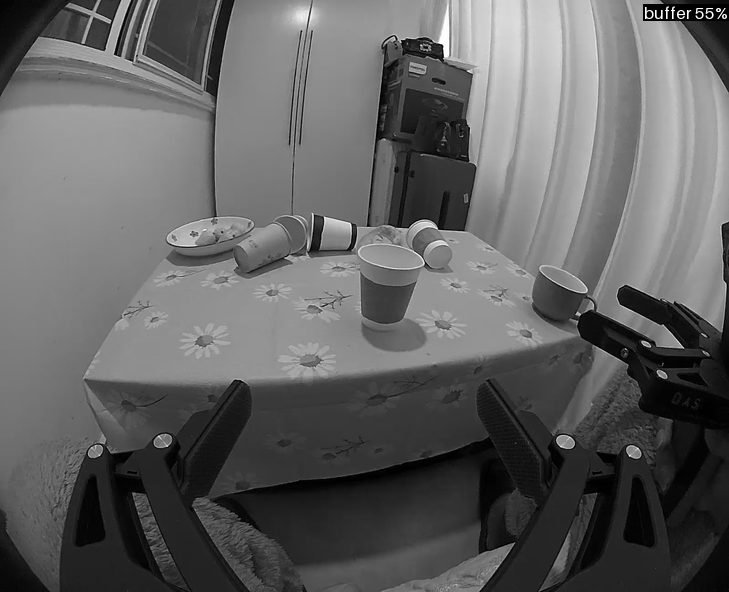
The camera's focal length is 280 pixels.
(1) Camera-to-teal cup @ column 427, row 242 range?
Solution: Looking through the camera, the teal cup @ column 427, row 242 is about 52.4 cm away.
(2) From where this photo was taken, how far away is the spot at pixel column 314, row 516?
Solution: In this image, the depth of the spot at pixel column 314, row 516 is roughly 46.5 cm.
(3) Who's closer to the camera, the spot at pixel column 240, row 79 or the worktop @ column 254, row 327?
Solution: Looking at the spot at pixel column 240, row 79 and the worktop @ column 254, row 327, what sits nearer the lens is the worktop @ column 254, row 327.
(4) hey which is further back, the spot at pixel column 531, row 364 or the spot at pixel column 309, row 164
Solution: Between the spot at pixel column 531, row 364 and the spot at pixel column 309, row 164, the one lying at greater depth is the spot at pixel column 309, row 164.
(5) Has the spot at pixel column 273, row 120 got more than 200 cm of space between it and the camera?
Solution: No.
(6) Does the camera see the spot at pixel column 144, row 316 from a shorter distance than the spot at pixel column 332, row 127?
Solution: Yes.
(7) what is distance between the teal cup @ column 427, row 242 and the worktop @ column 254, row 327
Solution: The segment joining the teal cup @ column 427, row 242 and the worktop @ column 254, row 327 has a length of 35.4 cm.
